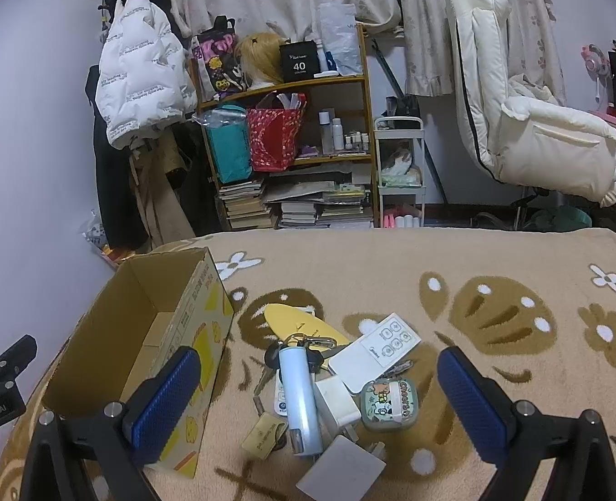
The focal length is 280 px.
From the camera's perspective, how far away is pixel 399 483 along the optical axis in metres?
0.174

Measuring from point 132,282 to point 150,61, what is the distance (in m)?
0.846

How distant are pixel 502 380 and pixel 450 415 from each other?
7.6cm

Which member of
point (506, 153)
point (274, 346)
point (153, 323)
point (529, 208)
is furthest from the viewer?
point (529, 208)

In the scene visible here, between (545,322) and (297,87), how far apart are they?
42.45 inches

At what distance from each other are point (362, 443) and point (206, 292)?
23.7 cm

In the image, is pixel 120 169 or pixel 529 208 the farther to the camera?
pixel 529 208

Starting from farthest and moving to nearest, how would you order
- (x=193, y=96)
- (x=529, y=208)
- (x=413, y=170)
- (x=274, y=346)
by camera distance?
(x=529, y=208), (x=413, y=170), (x=193, y=96), (x=274, y=346)

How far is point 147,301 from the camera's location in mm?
381

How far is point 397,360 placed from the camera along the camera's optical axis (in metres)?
0.280

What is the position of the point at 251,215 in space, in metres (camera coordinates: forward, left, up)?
(1.240, 0.255, 0.157)

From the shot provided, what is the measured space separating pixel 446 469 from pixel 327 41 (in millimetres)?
1228

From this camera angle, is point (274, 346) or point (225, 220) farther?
point (225, 220)

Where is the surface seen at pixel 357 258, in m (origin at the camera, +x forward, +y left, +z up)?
(0.470, -0.083, -0.013)

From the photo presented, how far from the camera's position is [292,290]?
1.374ft

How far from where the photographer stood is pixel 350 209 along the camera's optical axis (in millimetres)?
1232

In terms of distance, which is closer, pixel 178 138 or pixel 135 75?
pixel 135 75

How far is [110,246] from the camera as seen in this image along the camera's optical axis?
1018 millimetres

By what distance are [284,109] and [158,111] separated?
0.448 meters

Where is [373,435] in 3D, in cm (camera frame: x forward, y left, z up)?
(22.2, -6.2, -17.6)

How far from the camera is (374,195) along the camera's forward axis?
1.165 metres

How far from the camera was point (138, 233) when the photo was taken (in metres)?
1.073

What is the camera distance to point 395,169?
1.087 metres
